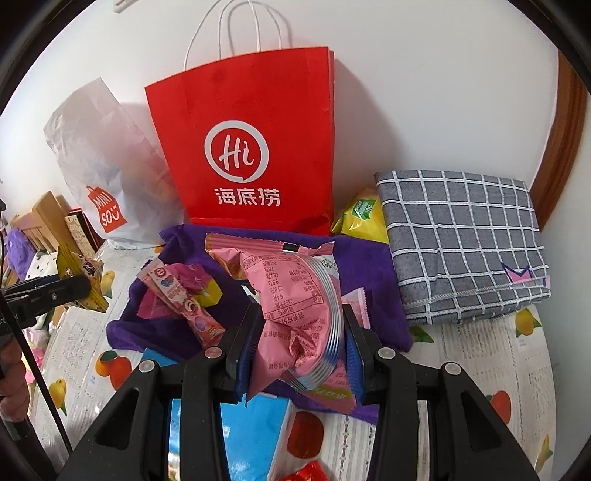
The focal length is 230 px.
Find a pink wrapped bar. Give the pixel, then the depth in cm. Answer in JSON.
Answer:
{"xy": [184, 296], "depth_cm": 22.6}

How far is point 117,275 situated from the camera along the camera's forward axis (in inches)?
12.77

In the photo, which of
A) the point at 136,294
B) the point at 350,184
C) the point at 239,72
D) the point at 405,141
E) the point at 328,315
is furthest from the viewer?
the point at 350,184

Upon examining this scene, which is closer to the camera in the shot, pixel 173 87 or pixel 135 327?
pixel 173 87

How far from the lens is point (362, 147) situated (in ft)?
1.08

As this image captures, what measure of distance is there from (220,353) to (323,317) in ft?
0.14

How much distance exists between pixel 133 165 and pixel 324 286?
341 mm

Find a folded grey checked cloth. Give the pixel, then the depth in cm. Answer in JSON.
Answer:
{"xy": [461, 236], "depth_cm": 27.6}

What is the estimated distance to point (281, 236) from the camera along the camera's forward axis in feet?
1.04

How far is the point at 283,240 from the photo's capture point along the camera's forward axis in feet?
1.04

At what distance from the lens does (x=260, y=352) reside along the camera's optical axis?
0.08 meters

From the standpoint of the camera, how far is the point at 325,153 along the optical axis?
238 millimetres

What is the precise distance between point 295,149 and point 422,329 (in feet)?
0.85

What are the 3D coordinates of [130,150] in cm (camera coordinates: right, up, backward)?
(-25.9, 15.5, -25.0)

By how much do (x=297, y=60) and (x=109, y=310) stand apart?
0.44 m

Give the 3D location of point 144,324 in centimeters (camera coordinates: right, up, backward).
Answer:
(-21.1, -9.8, -24.5)

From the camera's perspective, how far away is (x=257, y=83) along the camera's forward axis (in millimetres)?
184

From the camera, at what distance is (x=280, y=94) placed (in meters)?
0.19

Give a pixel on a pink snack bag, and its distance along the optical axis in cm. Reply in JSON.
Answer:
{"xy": [295, 296], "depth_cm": 8.9}

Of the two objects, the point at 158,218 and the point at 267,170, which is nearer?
the point at 267,170

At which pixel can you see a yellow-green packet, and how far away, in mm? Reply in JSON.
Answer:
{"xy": [358, 218], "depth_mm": 316}
